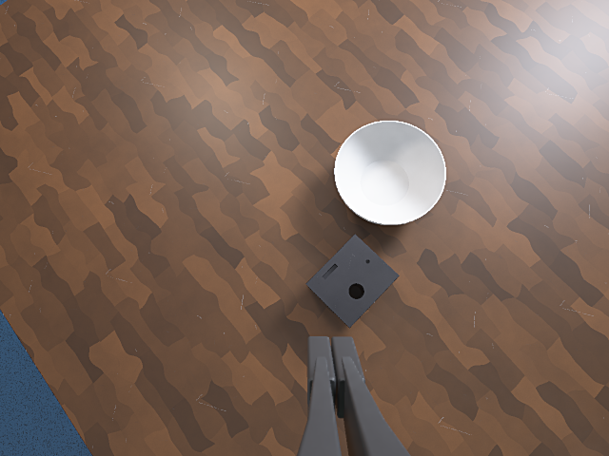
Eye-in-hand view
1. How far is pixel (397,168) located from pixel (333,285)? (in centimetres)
17
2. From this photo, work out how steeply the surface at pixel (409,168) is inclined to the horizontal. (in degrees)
29
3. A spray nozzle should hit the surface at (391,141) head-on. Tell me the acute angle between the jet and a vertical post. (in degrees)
44
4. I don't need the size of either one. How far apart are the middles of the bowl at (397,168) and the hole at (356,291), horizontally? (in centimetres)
14
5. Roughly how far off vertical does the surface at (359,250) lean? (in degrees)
90
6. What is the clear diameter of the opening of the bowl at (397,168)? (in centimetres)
12
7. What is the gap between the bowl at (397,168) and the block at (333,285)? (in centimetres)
2
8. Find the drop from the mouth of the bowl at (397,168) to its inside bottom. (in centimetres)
4
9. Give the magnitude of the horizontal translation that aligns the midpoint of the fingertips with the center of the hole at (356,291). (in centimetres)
5
